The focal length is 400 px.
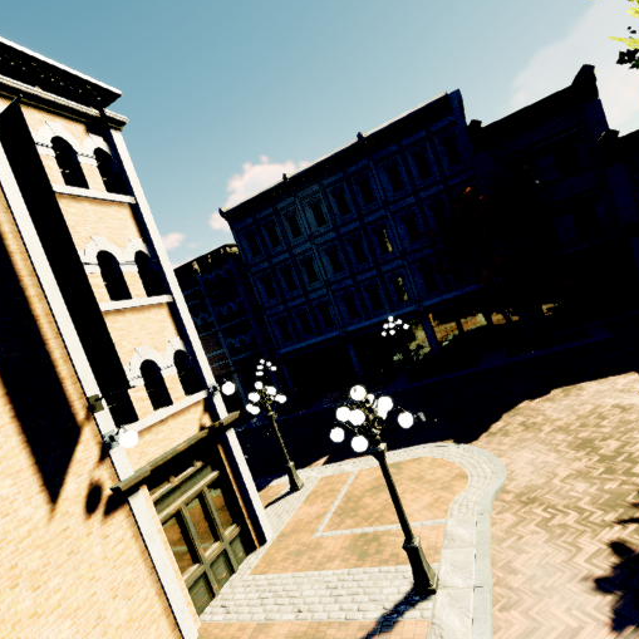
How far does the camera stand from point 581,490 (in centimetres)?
789

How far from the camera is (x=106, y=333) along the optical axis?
7034 millimetres

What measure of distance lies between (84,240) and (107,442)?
4169 millimetres

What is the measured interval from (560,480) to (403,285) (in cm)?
1603

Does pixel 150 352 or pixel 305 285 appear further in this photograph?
pixel 305 285

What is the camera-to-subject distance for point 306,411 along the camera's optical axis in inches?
922

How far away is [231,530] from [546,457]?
7.92 m

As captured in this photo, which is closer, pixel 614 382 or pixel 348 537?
pixel 348 537

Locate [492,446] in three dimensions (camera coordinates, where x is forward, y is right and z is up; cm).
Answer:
(1115, 496, -363)

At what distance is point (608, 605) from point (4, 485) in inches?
345

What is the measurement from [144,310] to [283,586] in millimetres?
6678

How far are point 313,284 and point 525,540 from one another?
65.7ft

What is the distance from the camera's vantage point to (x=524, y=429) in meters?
11.4

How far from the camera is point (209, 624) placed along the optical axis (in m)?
7.82

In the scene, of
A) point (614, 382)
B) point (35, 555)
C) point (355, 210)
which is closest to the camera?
point (35, 555)

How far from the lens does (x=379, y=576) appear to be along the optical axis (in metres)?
7.34

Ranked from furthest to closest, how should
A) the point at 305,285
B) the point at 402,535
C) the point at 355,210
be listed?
the point at 305,285 > the point at 355,210 > the point at 402,535

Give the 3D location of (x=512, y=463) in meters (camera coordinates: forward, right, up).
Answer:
(9.84, 4.91, -3.66)

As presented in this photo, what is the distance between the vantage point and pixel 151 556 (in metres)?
7.35

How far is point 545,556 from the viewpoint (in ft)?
21.5

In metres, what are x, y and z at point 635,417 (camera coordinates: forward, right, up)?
(9.89, 8.10, -2.51)

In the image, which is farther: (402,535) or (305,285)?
(305,285)

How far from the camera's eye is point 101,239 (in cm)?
887
